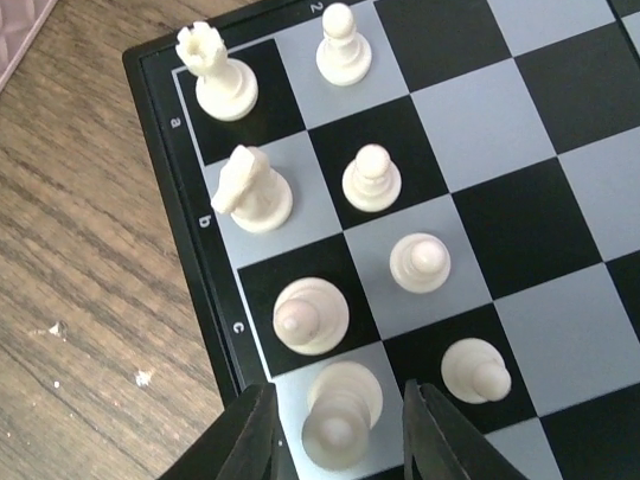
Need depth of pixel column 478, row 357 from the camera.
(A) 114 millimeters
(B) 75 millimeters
(A) 114 millimeters
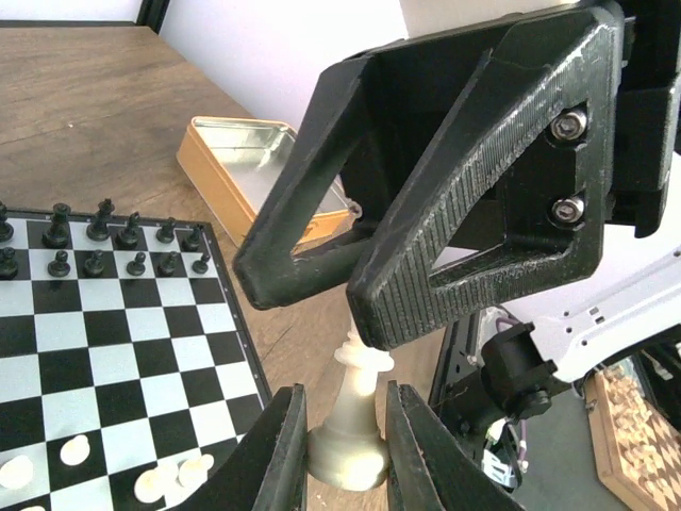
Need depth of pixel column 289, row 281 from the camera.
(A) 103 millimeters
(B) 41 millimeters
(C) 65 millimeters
(A) 103 millimeters
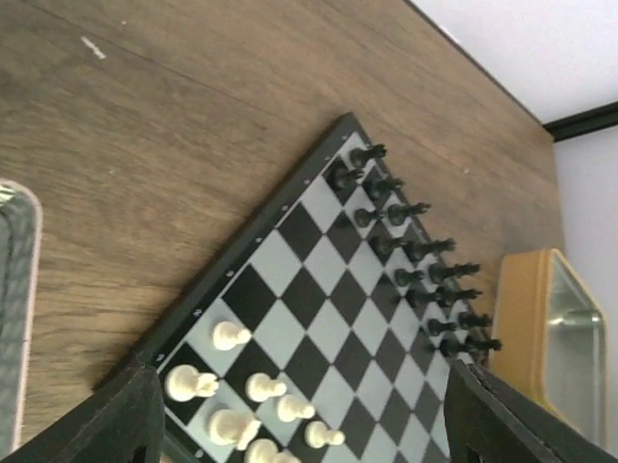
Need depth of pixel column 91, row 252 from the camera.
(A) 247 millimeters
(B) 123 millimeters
(A) 247 millimeters
